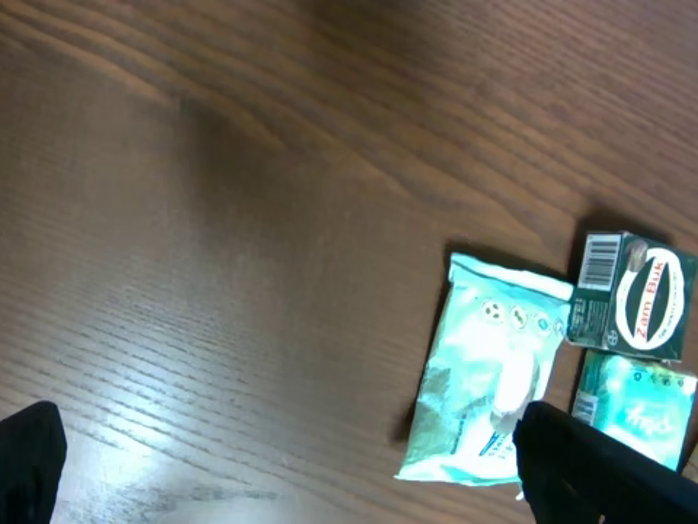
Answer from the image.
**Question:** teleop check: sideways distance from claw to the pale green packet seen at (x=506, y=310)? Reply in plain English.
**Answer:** 11.5 centimetres right or so.

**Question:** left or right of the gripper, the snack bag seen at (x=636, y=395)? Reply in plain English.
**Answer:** For the snack bag seen at (x=636, y=395), it's right.

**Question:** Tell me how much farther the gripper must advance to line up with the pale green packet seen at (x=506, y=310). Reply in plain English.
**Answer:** 13.8 centimetres more.

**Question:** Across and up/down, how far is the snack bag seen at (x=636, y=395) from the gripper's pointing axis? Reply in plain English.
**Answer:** You'd move 19.1 centimetres right and 10.4 centimetres down.

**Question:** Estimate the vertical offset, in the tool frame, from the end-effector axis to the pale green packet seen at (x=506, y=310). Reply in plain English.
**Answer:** Shift 5.7 centimetres down.

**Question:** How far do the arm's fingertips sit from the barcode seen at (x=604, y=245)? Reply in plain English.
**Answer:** Close to 24.3 centimetres.

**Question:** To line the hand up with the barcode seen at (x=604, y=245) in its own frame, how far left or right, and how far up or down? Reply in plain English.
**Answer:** Move 17.5 centimetres right and 3.2 centimetres down.

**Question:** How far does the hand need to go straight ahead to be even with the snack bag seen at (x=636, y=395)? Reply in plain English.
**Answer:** Roughly 12.6 centimetres.

